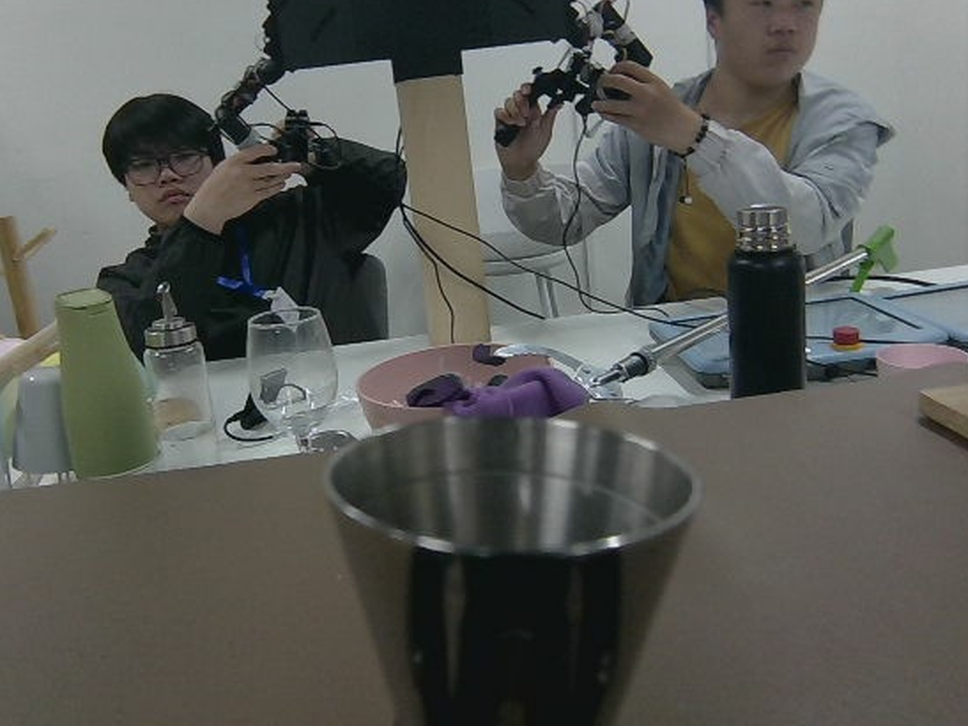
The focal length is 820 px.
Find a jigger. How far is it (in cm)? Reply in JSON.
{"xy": [471, 627], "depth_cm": 19.8}
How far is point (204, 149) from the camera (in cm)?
137.7
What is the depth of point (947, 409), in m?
0.54
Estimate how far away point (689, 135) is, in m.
1.14
